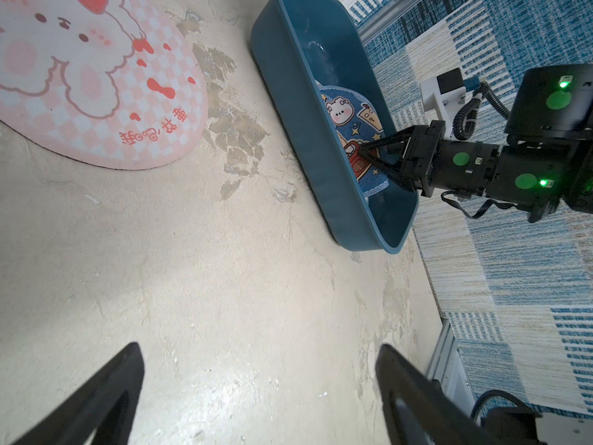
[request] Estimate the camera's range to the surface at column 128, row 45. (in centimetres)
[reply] around 18.7 cm
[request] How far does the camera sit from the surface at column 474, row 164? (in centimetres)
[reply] around 31.5 cm
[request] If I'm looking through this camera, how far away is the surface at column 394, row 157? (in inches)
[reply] around 15.7 in
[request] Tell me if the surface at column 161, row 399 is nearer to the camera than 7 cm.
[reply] no
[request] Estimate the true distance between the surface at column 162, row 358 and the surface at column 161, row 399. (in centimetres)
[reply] around 2.4 cm
